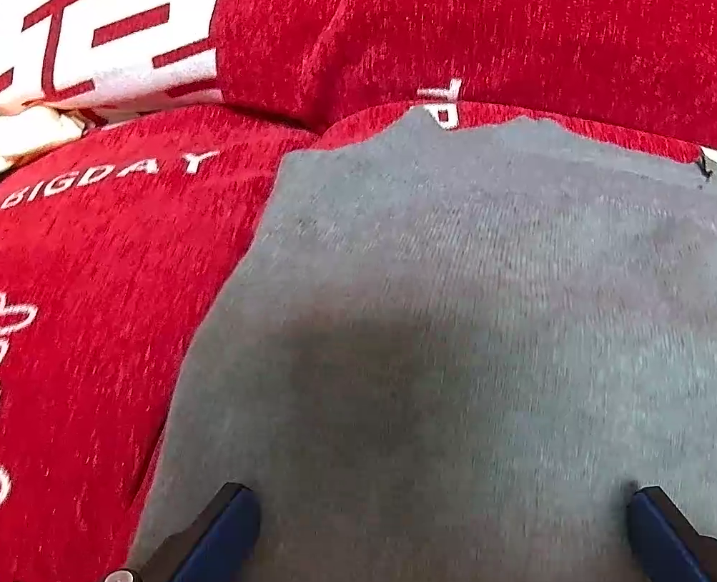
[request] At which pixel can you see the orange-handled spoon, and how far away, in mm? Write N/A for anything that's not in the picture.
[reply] N/A
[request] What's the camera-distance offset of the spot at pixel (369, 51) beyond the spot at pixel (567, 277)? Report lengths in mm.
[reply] It's 132 millimetres farther away.
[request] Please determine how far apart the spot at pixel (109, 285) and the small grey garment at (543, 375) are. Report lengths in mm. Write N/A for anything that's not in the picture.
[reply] Approximately 208 millimetres.
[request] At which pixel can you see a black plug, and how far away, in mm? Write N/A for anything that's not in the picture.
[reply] N/A
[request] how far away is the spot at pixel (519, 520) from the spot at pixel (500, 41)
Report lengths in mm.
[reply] Roughly 277 millimetres in a straight line.
